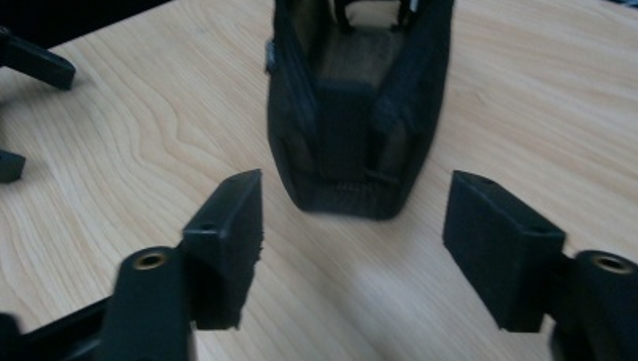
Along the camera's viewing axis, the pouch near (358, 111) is 0.121 meters out.
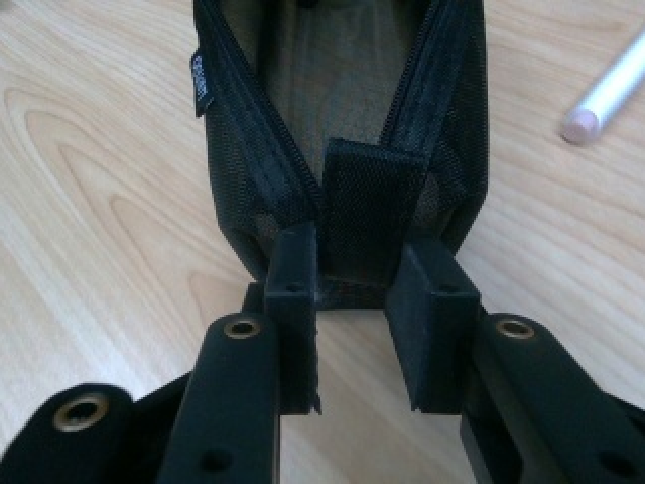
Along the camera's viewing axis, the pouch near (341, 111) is 0.194 meters out.
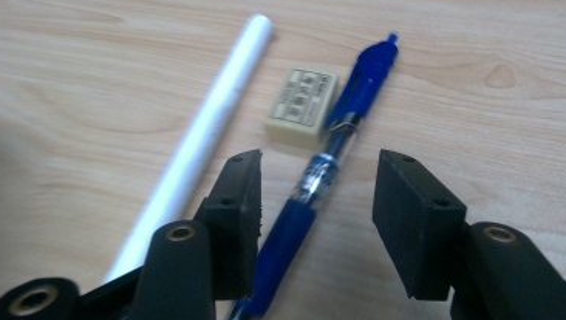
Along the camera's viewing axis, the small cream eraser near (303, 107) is 0.134 meters out.
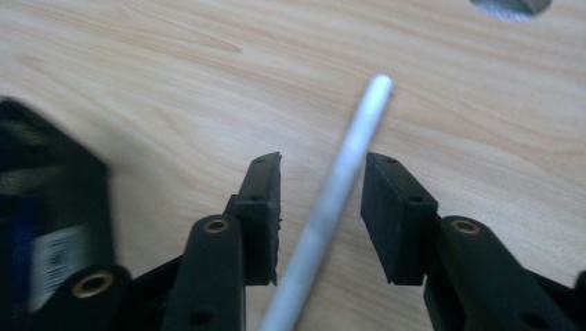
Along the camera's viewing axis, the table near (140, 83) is 0.186 meters out.
